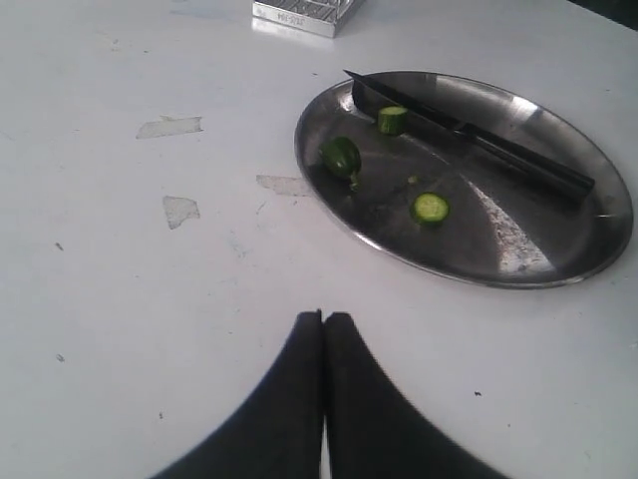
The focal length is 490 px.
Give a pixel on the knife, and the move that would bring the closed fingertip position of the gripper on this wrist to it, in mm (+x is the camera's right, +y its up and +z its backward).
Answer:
[470,136], offset (123, 98, -283)

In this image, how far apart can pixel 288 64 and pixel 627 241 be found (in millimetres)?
333

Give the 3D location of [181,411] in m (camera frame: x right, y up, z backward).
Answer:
(-0.060, -0.087, -0.221)

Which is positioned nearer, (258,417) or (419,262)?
(258,417)

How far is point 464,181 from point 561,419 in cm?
18.5

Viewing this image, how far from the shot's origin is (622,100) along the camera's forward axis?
52.9 centimetres

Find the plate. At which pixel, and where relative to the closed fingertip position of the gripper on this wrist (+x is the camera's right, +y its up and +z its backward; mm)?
(558, 262), offset (154, 2, -200)

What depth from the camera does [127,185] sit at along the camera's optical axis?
1.083 ft

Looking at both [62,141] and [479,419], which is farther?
[62,141]

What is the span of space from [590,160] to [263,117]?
27.2 centimetres

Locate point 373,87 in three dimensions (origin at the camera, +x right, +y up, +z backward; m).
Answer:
(0.049, 0.113, -0.428)

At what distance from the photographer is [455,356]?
0.855ft

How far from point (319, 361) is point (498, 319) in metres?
0.220

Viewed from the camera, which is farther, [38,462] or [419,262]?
[419,262]

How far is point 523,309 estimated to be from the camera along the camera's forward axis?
0.953 ft

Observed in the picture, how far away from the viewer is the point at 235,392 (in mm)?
231

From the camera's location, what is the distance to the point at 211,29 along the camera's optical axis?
1.758 ft

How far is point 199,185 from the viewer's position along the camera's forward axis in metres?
0.338

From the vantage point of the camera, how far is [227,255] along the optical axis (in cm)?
29.3
